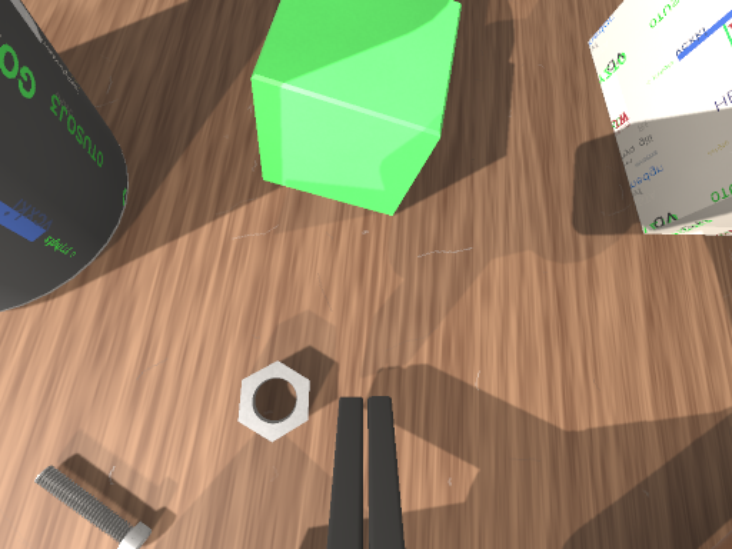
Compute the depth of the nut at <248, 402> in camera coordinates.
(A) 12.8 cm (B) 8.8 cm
(B) 8.8 cm
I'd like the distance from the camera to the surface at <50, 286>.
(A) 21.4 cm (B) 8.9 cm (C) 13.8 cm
(B) 8.9 cm
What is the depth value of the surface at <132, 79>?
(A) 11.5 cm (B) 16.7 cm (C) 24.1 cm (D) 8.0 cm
(A) 11.5 cm
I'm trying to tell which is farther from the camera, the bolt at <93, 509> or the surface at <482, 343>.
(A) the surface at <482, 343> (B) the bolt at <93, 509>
(A) the surface at <482, 343>
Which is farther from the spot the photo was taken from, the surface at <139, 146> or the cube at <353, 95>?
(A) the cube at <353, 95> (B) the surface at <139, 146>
(B) the surface at <139, 146>
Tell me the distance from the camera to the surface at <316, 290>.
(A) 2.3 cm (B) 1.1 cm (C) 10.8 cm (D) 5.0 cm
(C) 10.8 cm
